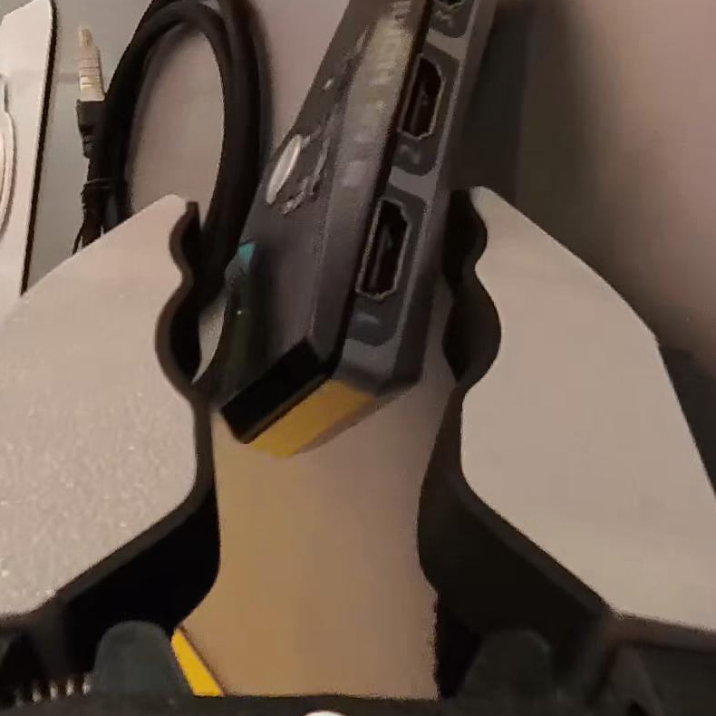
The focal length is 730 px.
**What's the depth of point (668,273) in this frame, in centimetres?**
11.2 cm.

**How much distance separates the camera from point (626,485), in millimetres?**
78 mm.

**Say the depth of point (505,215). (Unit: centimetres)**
11.6 cm.

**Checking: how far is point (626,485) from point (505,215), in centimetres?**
5.3 cm.

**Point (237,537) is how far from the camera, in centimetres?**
21.9 cm.

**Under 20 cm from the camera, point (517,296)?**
Yes.

